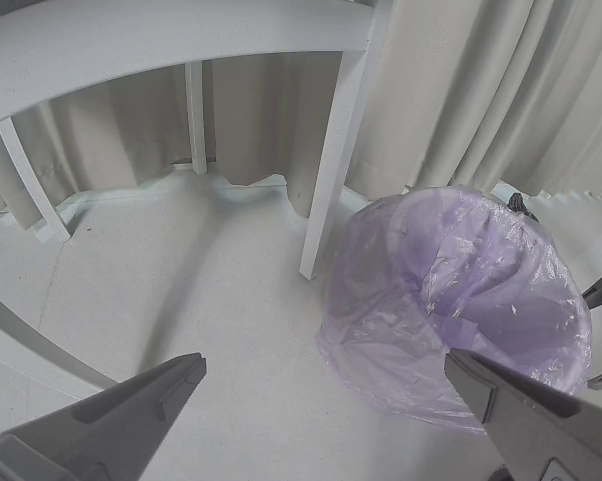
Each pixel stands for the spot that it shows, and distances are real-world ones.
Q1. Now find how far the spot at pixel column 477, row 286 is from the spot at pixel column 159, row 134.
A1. I get 24.9 in.

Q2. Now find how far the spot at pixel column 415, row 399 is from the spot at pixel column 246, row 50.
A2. I get 10.7 in.

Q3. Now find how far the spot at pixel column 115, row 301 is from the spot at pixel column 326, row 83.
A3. I get 18.4 in.

